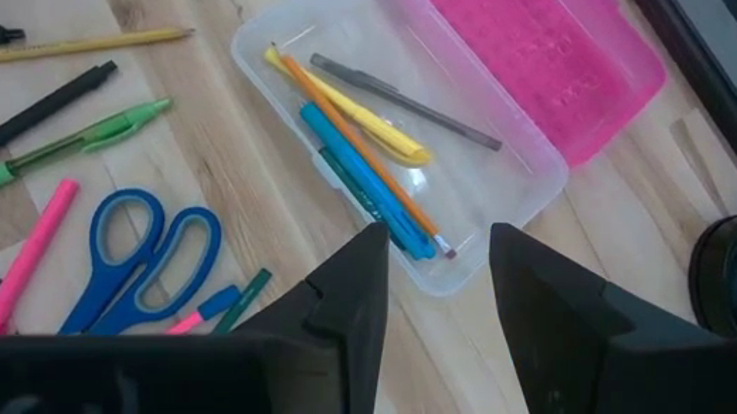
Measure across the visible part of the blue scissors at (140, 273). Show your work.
Actual size ~ 6.2 cm
Opposite edges: (92, 259), (197, 290)
Size in the image = sqrt((197 - 92)**2 + (290 - 259)**2) = 109 px
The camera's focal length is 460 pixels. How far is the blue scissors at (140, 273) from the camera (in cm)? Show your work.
Depth = focal length * actual size / size in the image = 460 * 6.2 / 109 = 26.2 cm
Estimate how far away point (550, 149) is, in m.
0.32
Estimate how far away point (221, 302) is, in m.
0.28
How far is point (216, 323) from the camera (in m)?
0.28
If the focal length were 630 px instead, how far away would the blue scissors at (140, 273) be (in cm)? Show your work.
Depth = focal length * actual size / size in the image = 630 * 6.2 / 109 = 35.8 cm
